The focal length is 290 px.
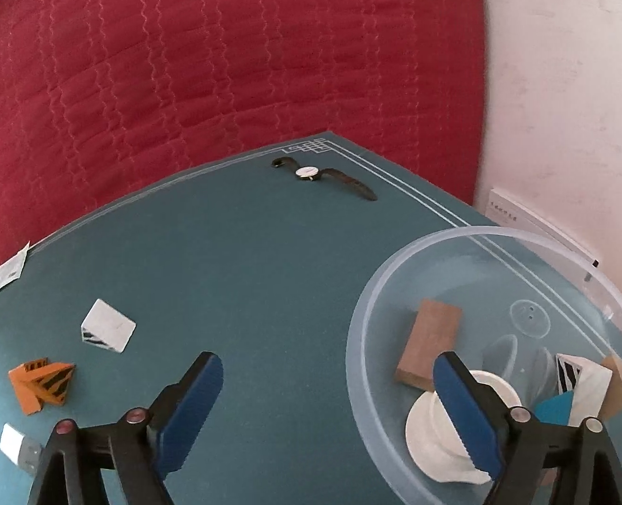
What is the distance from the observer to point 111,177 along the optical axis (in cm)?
41.5

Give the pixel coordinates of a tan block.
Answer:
(619, 383)

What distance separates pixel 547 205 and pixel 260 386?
800 mm

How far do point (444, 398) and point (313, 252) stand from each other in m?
0.18

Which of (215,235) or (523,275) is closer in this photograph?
(523,275)

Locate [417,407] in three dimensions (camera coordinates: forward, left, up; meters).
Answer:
(0.123, -0.052, -0.077)

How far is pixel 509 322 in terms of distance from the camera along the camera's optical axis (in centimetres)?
16.5

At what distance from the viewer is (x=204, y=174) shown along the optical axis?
0.43 meters

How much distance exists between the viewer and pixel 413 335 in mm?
156

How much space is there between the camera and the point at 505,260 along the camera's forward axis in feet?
0.65

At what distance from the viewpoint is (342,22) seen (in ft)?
1.38

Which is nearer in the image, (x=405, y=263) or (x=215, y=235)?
(x=405, y=263)

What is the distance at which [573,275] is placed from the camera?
0.16 metres

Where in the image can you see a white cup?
[451, 438]

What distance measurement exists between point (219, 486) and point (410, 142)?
683 millimetres

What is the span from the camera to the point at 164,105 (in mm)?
399

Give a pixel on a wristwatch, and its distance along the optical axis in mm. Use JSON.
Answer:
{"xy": [308, 173], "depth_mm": 364}

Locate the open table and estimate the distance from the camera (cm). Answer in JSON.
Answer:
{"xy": [234, 263], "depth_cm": 25.0}

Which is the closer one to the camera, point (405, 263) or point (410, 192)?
point (405, 263)

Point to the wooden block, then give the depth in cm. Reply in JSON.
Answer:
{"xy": [428, 349], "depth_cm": 14.7}

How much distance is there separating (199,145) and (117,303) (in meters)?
0.33

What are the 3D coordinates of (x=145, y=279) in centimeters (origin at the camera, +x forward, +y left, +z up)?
(24.8, 15.9, -2.3)

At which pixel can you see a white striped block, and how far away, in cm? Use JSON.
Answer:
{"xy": [108, 327], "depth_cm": 18.4}
